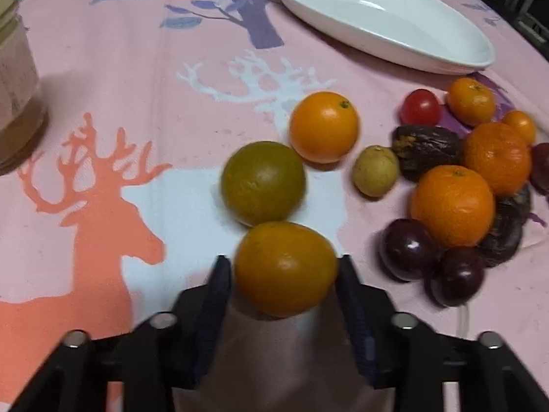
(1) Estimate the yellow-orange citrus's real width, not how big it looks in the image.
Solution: 0.036 meters.
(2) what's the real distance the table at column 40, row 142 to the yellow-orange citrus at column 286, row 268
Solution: 0.173 meters.
